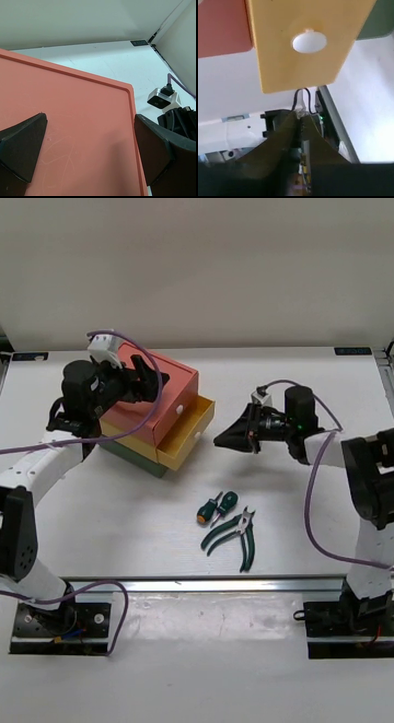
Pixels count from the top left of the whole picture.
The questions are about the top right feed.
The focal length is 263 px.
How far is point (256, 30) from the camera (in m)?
0.152
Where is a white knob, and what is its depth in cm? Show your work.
Location: (309, 41)
Endpoints: (292, 41), (326, 41)
Apparent size = 326 − 292 = 34 px
Actual size ≈ 2.2 cm
Depth = focal length × actual size ÷ apparent size = 263 × 2.2 ÷ 34 = 17.0 cm
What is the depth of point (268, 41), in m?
0.164
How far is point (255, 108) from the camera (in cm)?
100.8
